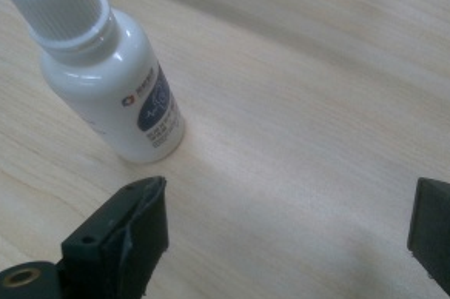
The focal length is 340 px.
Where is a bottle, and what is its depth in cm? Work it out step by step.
Pixel: (111, 83)
Edges: (51, 88), (150, 43)
Size in pixels = sqrt((150 - 51)^2 + (88 - 43)^2) = 109 px
True size: about 3.0 cm
Depth = focal length * true size / size in pixels = 340 * 3.0 / 109 = 9.4 cm
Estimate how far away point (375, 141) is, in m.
0.14
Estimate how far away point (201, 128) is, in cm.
14.0
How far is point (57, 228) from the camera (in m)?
0.13
